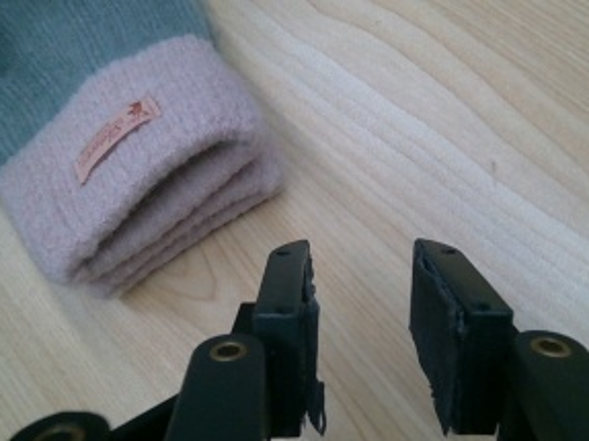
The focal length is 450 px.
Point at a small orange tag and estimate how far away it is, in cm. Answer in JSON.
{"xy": [140, 111], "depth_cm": 13.1}
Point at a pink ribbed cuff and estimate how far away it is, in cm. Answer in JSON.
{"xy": [189, 171], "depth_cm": 13.4}
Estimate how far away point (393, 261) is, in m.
0.153
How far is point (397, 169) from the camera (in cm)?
16.2
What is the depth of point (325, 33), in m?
0.181
